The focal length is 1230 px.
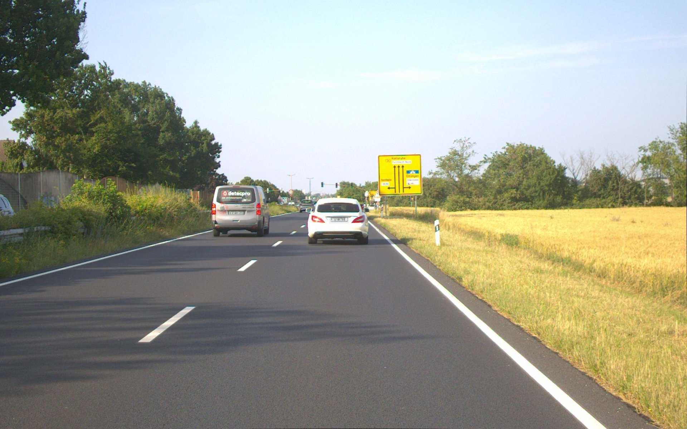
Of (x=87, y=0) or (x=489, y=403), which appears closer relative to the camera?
(x=489, y=403)

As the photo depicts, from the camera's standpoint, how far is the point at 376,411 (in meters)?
8.58

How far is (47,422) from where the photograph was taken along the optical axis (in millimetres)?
8221

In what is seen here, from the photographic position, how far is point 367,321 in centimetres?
1495

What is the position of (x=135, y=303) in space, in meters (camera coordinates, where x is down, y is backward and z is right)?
(1.29, -17.03, -2.86)

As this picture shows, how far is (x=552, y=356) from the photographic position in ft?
38.4

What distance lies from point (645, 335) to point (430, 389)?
4.76 m

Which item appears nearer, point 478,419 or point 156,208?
point 478,419

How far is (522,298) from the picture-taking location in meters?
16.9

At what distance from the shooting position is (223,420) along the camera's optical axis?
27.3 ft

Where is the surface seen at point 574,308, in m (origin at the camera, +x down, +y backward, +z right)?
(1.32, -16.61, 3.16)

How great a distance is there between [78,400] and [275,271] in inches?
607

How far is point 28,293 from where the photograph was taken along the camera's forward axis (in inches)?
734

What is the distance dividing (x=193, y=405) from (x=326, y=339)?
13.5 ft

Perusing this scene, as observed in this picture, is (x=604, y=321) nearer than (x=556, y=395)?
No

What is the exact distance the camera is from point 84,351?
11.9m

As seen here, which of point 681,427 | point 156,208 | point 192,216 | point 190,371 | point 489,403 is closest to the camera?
point 681,427

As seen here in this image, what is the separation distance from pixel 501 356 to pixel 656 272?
16676 mm

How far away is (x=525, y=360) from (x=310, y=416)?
3.49m

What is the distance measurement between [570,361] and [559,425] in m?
3.23

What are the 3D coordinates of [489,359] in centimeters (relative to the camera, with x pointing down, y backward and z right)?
(138, -1139, 138)

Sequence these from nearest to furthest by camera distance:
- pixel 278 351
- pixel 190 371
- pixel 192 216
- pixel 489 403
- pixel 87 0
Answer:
pixel 489 403
pixel 190 371
pixel 278 351
pixel 192 216
pixel 87 0

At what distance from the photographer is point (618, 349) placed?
11.7 meters
